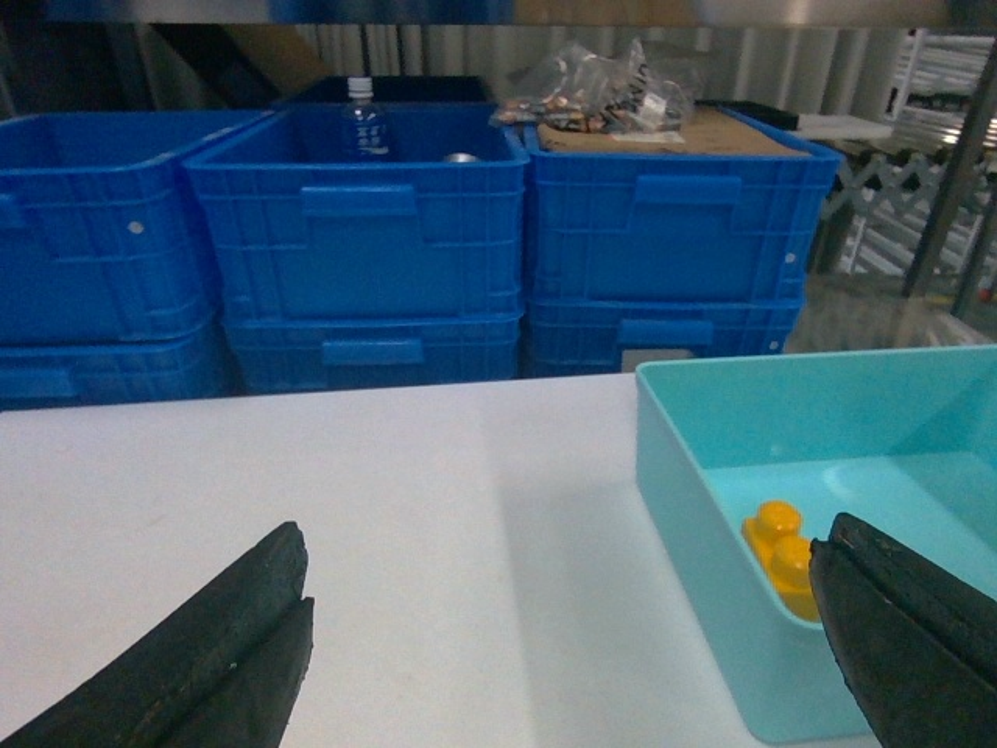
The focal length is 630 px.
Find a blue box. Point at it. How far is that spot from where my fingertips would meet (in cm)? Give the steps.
Where the fingertips would meet: at (568, 532), depth ≈ 10.0 cm
Blue box: at (323, 237), depth ≈ 60.0 cm
Ahead = object depth - fingertip depth = 60.0 - 10.0 = 50.0 cm
Right of the fingertips ≈ -19.0 cm
Down from the fingertips ≈ -16.9 cm
Straight-line distance = √(ahead² + right² + down²) = √(50.0² + (-19.0)² + (-16.9)²) = 56.1 cm
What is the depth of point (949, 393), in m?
0.504
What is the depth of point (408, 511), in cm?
47.2
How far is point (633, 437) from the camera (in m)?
0.555
